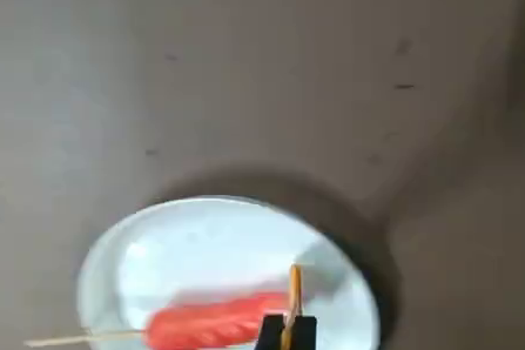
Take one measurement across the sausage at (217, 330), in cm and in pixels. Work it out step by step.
Actual size ≈ 2.8 cm
Edge pixels: (213, 302), (220, 348)
Size in the image = √((220 - 213)² + (348 - 302)²) = 47 px
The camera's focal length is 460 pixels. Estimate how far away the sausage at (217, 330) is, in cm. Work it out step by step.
Distance = focal length · actual size / size in the image = 460 · 2.8 / 47 = 27.4 cm
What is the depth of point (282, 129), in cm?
24.4
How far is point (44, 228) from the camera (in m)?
0.28
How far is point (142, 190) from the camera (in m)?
0.27
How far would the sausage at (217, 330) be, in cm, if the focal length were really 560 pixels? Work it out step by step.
Distance = focal length · actual size / size in the image = 560 · 2.8 / 47 = 33.4 cm
